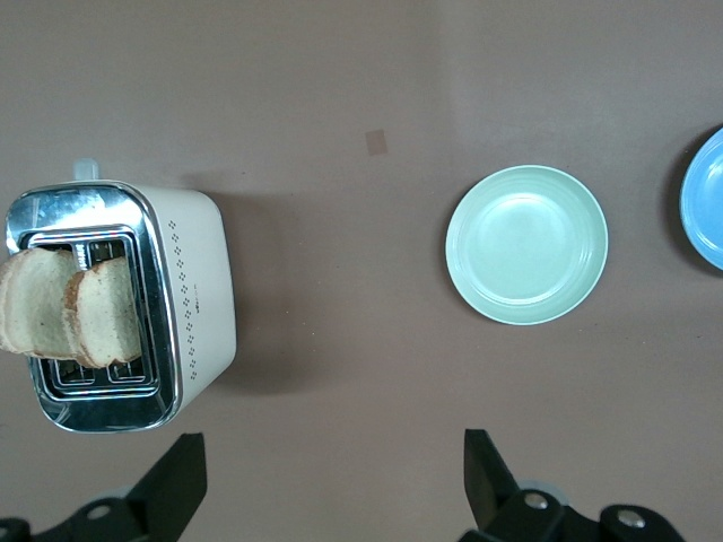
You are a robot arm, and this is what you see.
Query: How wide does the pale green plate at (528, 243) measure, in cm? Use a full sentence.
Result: The breadth of the pale green plate at (528, 243) is about 20.2 centimeters.
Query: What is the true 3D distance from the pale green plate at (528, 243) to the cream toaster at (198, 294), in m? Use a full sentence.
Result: The actual distance between the pale green plate at (528, 243) and the cream toaster at (198, 294) is close to 0.405 meters.
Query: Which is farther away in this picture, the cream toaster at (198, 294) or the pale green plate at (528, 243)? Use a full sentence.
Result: Of the two, the cream toaster at (198, 294) and the pale green plate at (528, 243), the farther is the pale green plate.
